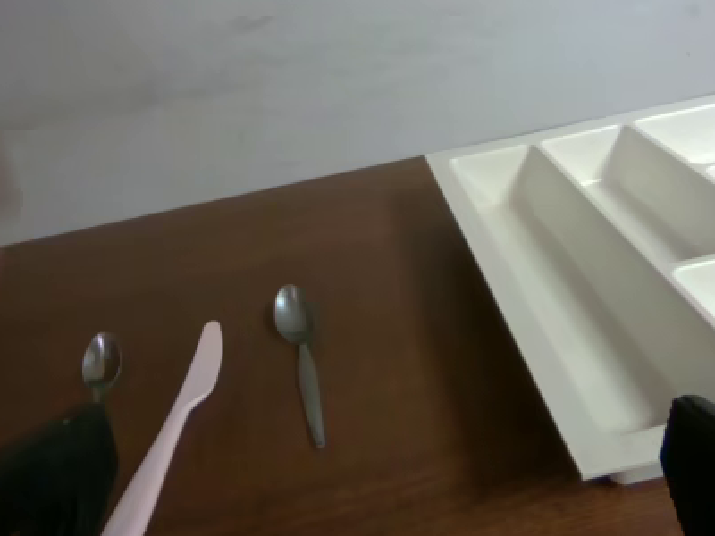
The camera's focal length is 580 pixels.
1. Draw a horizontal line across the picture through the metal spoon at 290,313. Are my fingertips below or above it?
Below.
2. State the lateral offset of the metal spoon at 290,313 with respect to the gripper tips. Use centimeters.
7.0 cm left.
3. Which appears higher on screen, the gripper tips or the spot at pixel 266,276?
The spot at pixel 266,276.
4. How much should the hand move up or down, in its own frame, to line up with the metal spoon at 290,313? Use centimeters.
15.8 cm down.
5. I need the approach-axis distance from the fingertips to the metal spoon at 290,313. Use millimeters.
261 mm.
